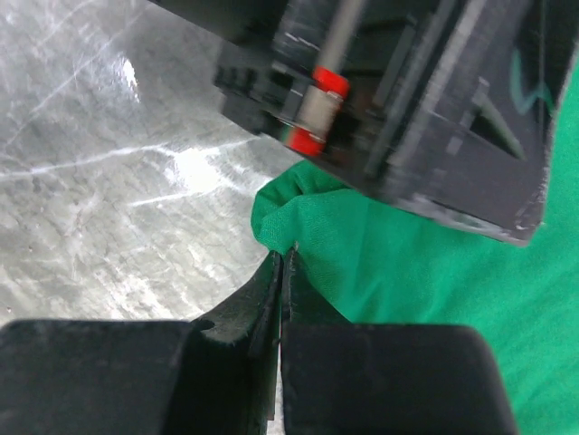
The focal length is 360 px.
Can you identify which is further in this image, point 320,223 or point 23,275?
point 23,275

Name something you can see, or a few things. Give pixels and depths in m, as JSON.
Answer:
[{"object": "green t-shirt", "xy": [425, 273], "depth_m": 0.178}]

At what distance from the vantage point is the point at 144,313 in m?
0.218

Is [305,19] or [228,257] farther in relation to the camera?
[228,257]

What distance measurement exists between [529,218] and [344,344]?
111 mm

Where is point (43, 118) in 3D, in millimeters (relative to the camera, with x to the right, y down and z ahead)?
(-142, -55, 197)

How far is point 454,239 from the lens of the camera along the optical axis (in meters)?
0.176

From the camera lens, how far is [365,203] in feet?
0.560

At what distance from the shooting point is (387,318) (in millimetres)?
182

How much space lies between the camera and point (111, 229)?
209 millimetres

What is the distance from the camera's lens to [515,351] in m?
0.191

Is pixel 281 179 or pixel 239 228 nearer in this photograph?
pixel 281 179

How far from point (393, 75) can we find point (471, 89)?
1.5 centimetres

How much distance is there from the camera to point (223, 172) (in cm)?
20.0

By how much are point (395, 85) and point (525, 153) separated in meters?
0.056

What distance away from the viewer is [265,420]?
0.075 meters

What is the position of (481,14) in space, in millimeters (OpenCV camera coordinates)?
(32, -34, 60)

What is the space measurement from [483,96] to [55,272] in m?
0.242
